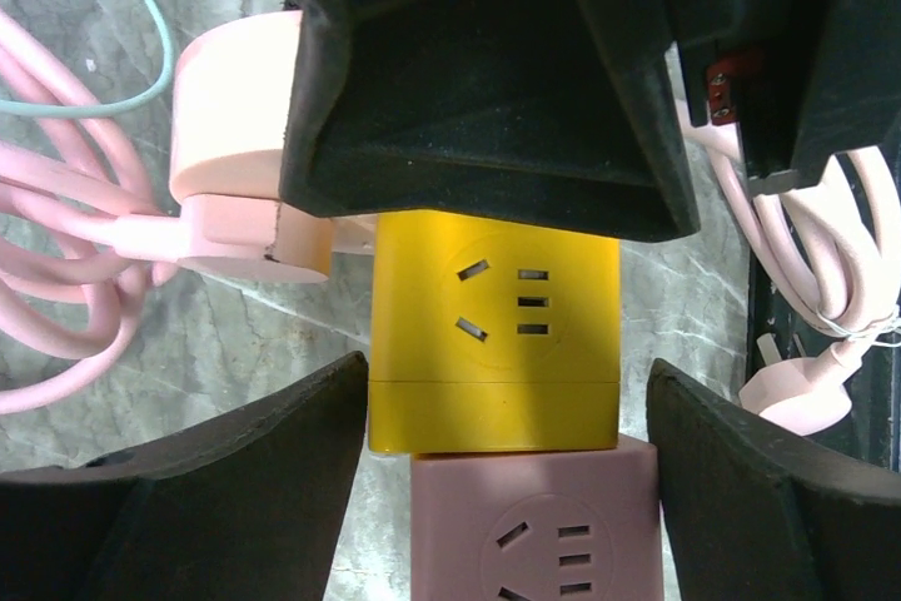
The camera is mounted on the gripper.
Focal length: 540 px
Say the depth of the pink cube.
Approximately 115 mm.
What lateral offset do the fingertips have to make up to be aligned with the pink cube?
Roughly 8 mm to the right for the pink cube.
